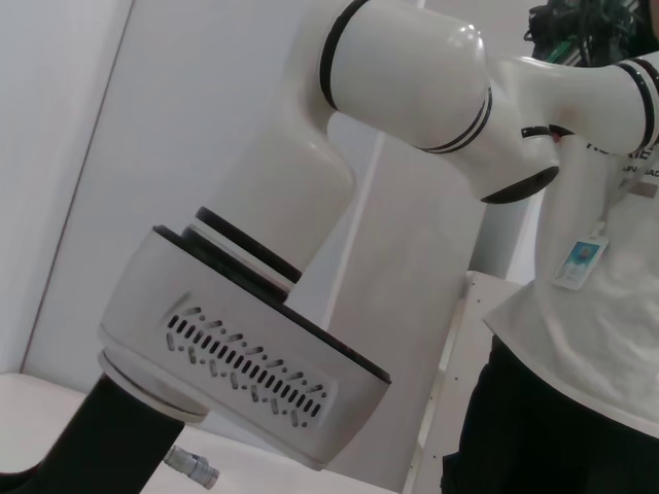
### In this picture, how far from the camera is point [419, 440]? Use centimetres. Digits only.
194.9

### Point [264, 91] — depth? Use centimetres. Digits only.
88.3

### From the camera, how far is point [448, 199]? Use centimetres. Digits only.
188.5

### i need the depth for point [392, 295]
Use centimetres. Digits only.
186.9

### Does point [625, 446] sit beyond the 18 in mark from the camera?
yep

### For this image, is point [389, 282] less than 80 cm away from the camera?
nope

